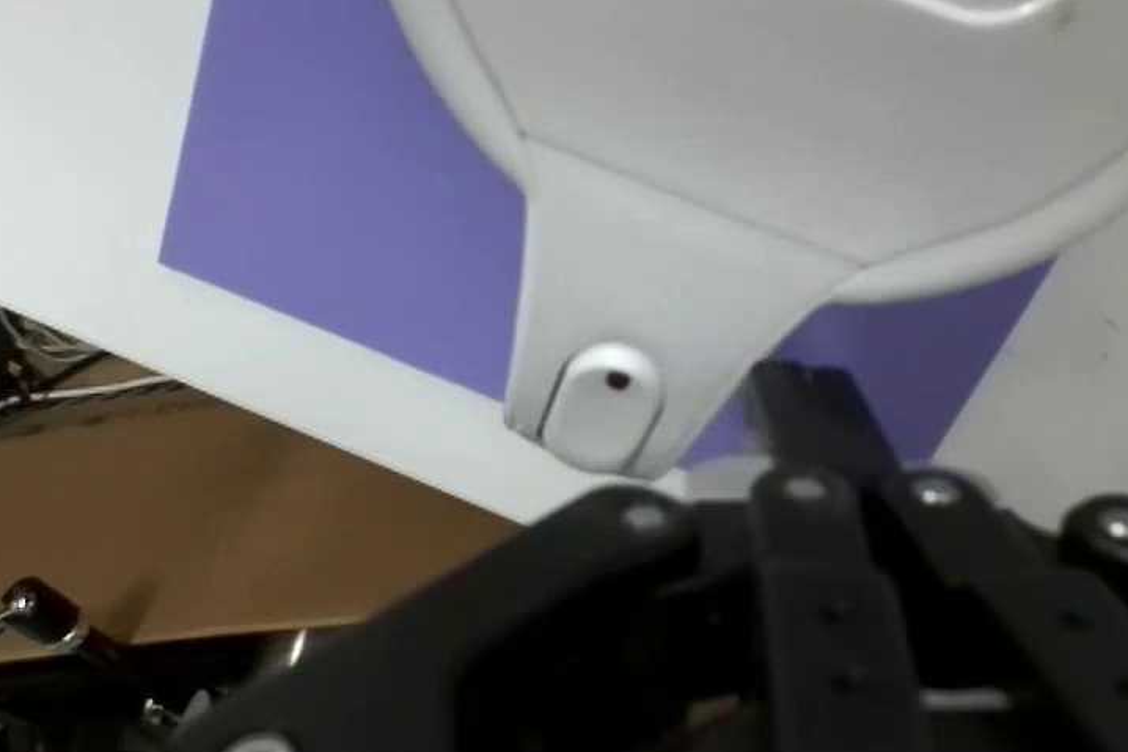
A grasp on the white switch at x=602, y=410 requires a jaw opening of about 0.7 in.
